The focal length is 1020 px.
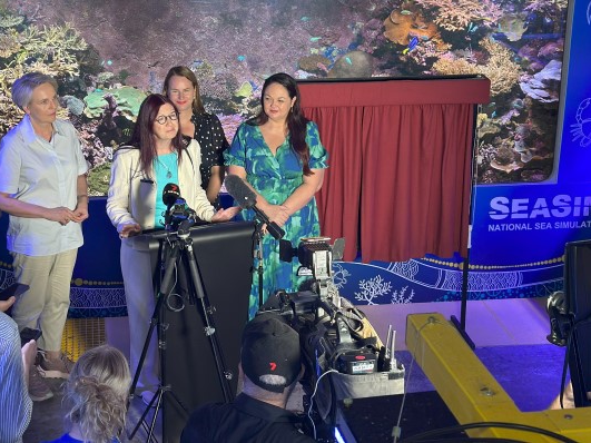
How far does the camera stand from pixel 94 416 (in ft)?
9.41

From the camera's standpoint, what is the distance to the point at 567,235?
6.78 metres

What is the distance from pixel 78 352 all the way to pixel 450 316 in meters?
2.36

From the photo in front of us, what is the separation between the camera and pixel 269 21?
244 inches

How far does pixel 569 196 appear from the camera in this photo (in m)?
6.70

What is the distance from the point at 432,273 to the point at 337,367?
15.0 ft

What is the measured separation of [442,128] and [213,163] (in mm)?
1598

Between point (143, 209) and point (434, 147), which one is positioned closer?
point (143, 209)

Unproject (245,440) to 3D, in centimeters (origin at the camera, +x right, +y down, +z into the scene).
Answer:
(-13, 55, 259)

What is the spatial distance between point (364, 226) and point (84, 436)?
368cm

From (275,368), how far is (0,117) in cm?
391

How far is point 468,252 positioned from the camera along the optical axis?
638 cm

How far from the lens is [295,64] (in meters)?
6.30

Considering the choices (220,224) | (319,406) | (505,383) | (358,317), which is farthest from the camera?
(505,383)

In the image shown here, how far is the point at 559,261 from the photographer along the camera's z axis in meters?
6.86

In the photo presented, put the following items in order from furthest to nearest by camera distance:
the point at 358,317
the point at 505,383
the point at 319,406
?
1. the point at 505,383
2. the point at 358,317
3. the point at 319,406

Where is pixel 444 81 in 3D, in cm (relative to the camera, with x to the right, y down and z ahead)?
(88, -83, 608)

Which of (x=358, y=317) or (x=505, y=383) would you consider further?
(x=505, y=383)

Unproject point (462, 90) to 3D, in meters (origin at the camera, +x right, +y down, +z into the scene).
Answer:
(0.99, -0.77, 6.09)

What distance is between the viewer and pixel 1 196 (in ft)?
16.3

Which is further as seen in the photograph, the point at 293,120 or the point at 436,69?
the point at 436,69

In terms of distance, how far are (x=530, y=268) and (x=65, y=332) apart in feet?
9.97

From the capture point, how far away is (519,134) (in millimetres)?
6634
